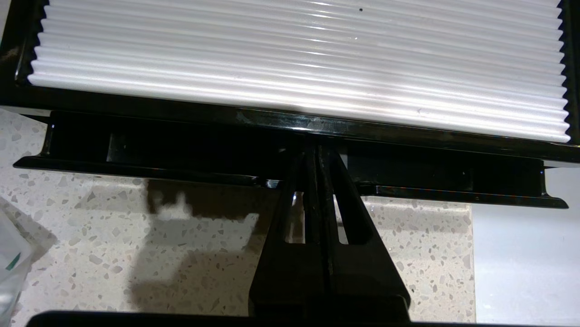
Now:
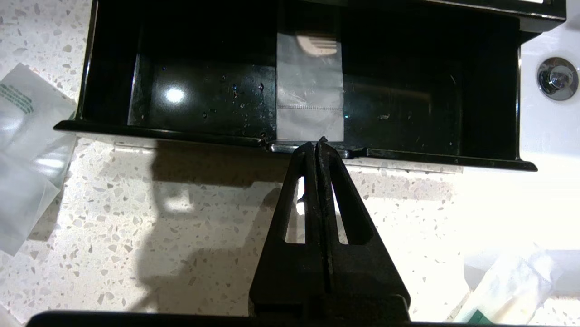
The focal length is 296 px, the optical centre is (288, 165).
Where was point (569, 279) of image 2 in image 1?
out of view
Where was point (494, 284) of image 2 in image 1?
out of view
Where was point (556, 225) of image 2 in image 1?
out of view
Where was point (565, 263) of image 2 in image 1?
out of view
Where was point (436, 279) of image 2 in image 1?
out of view
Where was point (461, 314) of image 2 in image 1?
out of view
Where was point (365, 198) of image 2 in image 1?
hidden
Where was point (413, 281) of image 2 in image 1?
out of view
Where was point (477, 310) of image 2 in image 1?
out of view
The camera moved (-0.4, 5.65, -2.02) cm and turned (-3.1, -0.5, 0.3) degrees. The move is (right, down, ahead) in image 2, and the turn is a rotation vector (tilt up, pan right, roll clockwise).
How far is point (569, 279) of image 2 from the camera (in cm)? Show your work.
Match in image 1: out of view, so can't triangulate
Depth ≈ 18.8 cm
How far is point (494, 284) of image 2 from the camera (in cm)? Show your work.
Match in image 1: out of view, so can't triangulate
Depth ≈ 18.0 cm
